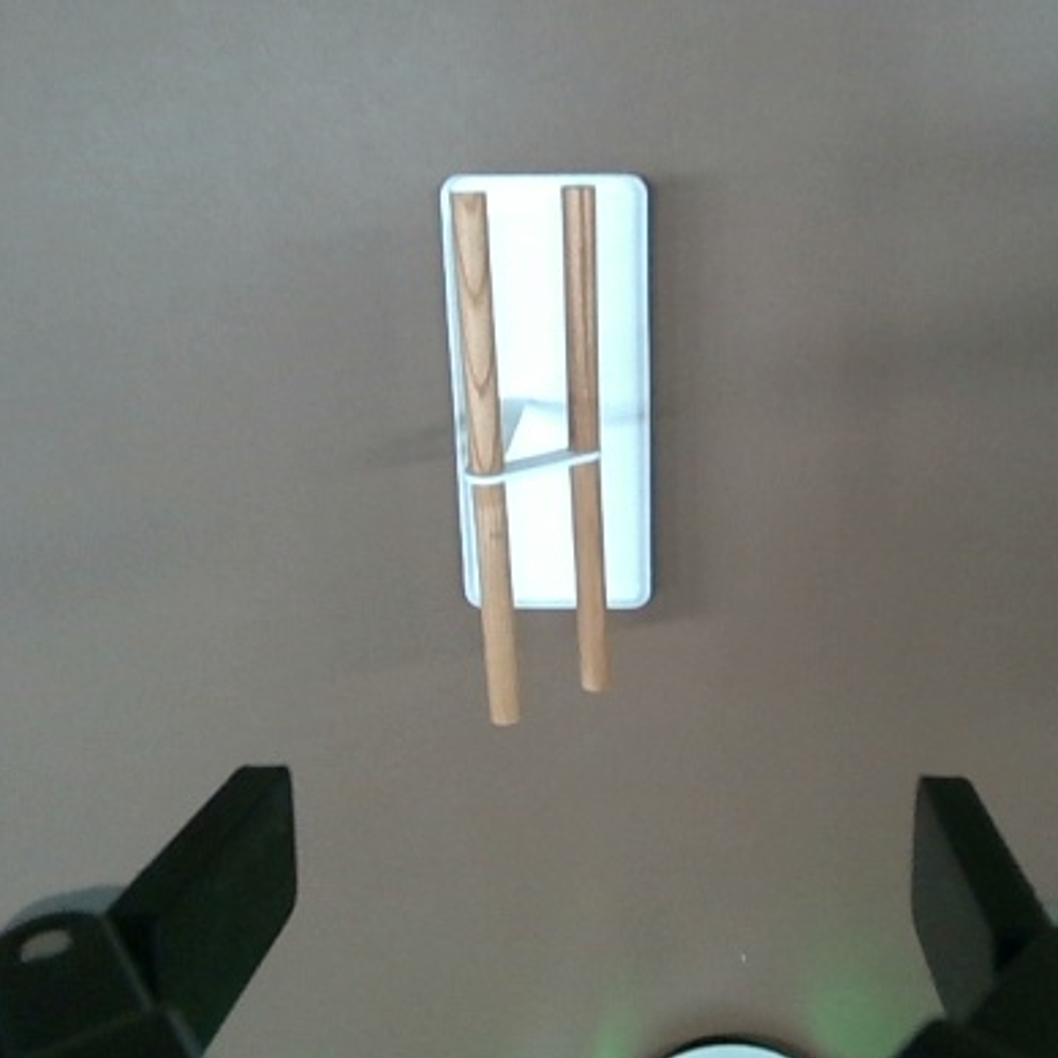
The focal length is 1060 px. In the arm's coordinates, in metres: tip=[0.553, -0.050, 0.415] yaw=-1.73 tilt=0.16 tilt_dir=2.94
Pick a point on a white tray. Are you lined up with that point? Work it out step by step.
White tray: pixel (624, 384)
Going straight down, the gripper lands at: (656, 363)
Offset right in the image ≈ -0.017 m
Offset up in the image ≈ -0.010 m
Image right, in the arm's axes = (cos(yaw), sin(yaw)) = (cos(-1.73), sin(-1.73)) = (-0.159, -0.987)
Image up, in the arm's axes = (-sin(yaw), cos(yaw)) = (0.987, -0.159)
Move = offset right · image right + offset up · image up = -0.017 · (-0.159, -0.987) + (-0.010) · (0.987, -0.159) = (-0.007, 0.018) m
Goal = tip + move = (0.553, -0.050) + (-0.007, 0.018) = (0.546, -0.032) m
Distance to move = √((-0.007)² + 0.018²) = 0.019 m
Lined up (within 0.02 m)? 0.019 < 0.02, so yes
